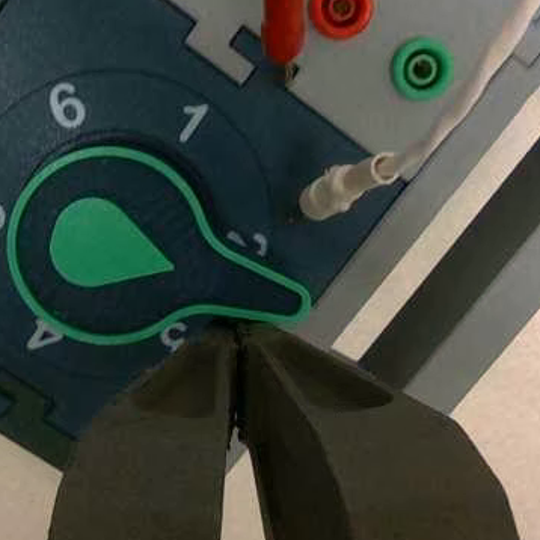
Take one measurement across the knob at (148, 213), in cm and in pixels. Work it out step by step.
Real span ≈ 3.7 cm
Opposite edges: (140, 150), (165, 328)
Apparent span = sqrt((165 - 140)^2 + (328 - 150)^2) = 180 px
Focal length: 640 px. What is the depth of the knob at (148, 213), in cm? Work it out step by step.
Depth = focal length * real span / apparent span = 640 * 3.7 / 180 = 13.2 cm
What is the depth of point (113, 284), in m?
0.132
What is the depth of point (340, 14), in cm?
14.1
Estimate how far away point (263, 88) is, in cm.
14.5
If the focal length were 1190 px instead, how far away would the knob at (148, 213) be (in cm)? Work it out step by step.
Depth = focal length * real span / apparent span = 1190 * 3.7 / 180 = 24.5 cm
